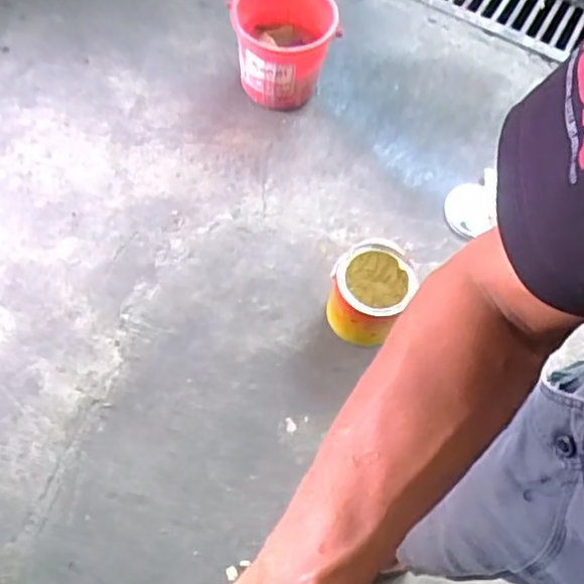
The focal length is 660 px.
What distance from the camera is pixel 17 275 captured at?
1.37m

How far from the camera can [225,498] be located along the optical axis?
121.7 centimetres

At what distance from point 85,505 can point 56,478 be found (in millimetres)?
73

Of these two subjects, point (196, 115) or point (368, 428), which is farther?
point (196, 115)

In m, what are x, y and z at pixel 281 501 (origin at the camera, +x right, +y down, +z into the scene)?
(-0.020, 0.392, 1.230)

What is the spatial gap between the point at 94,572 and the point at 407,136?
3.921ft

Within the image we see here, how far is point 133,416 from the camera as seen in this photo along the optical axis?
1266mm

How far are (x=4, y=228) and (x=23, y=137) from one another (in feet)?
0.81

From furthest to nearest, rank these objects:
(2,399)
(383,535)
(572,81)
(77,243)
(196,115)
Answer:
(196,115) → (77,243) → (2,399) → (383,535) → (572,81)

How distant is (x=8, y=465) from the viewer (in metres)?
1.20

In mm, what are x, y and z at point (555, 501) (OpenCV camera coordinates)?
(208, 166, 526)

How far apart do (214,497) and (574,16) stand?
5.972 ft

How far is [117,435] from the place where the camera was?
4.097 ft

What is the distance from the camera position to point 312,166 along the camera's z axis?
1567 millimetres

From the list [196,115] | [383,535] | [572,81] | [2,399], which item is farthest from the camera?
[196,115]

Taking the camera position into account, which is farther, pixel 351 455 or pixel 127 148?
pixel 127 148

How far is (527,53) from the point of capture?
1.85 meters

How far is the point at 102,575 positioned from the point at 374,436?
98.1 centimetres

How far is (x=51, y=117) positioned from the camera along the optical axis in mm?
1557

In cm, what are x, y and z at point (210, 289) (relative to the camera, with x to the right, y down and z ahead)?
(-17.1, -0.5, 138.2)

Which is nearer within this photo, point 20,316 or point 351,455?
point 351,455

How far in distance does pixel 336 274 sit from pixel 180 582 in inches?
24.57

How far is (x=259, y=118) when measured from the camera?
160.5cm
